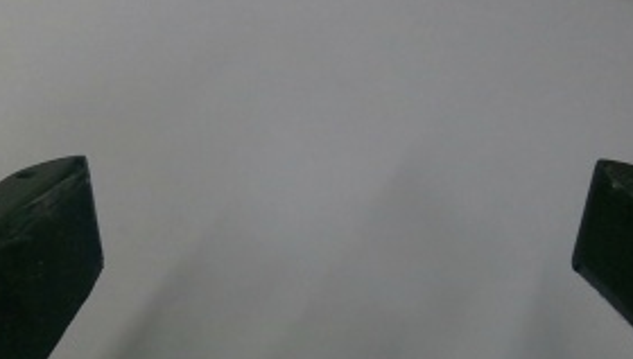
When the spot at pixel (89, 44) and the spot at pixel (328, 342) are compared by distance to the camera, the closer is the spot at pixel (328, 342).
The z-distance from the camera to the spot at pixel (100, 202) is 13.9 centimetres.
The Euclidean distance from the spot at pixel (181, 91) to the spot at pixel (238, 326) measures 7.9 centimetres.
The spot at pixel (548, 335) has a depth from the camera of 13.4 centimetres.
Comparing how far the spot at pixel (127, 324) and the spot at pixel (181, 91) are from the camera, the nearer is the spot at pixel (127, 324).
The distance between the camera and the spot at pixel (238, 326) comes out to 12.7 centimetres.
